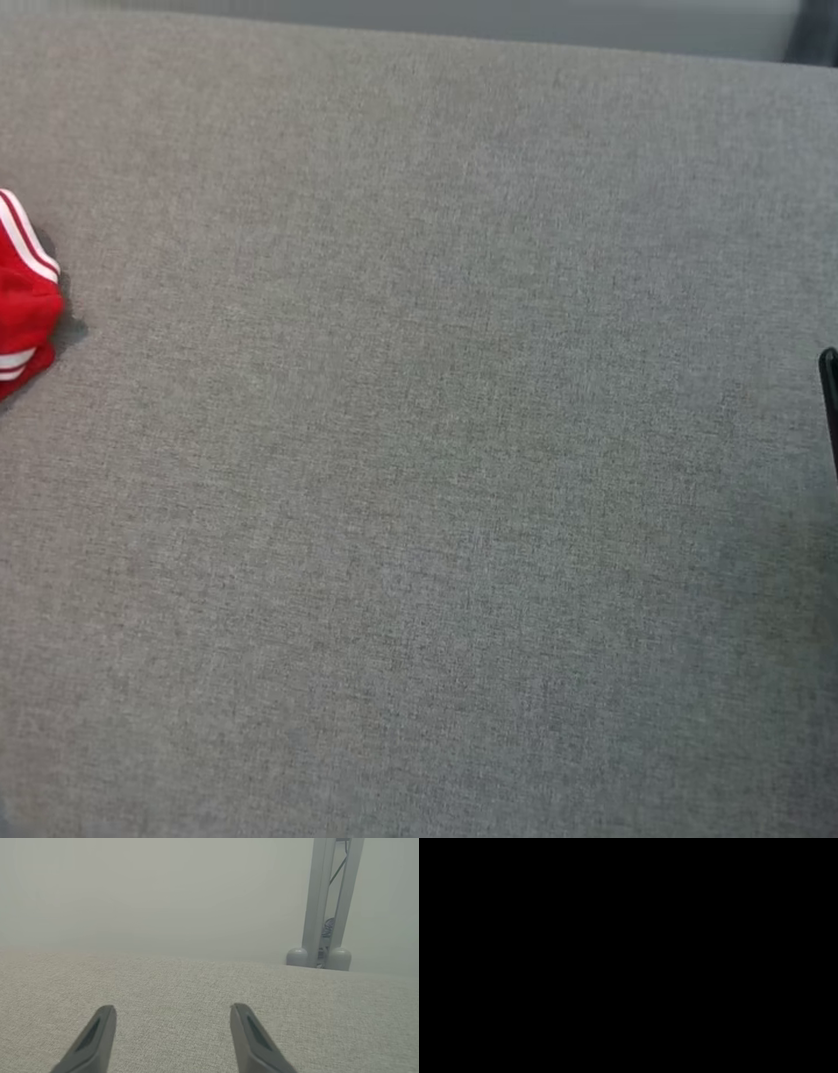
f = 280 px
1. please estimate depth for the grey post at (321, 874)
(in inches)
21
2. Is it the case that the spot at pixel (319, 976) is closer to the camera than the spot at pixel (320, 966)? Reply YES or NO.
YES
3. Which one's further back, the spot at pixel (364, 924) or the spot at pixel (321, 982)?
spot at pixel (364, 924)
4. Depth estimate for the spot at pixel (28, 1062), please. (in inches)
8
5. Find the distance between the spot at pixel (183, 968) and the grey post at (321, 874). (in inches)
13
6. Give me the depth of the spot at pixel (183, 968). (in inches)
13
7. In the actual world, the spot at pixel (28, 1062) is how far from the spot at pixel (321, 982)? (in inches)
11
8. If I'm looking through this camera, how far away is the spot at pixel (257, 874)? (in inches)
22
